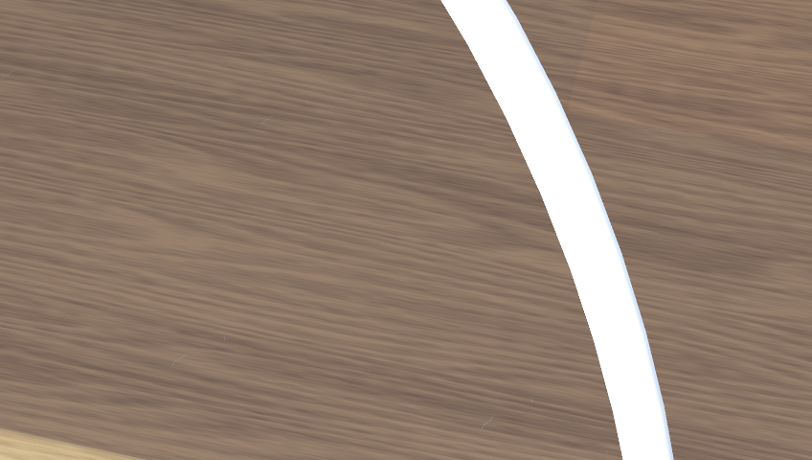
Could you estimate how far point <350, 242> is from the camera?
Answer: About 160 cm
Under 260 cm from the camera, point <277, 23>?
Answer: Yes
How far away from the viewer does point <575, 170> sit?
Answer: About 22 cm
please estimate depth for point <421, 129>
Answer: About 170 cm
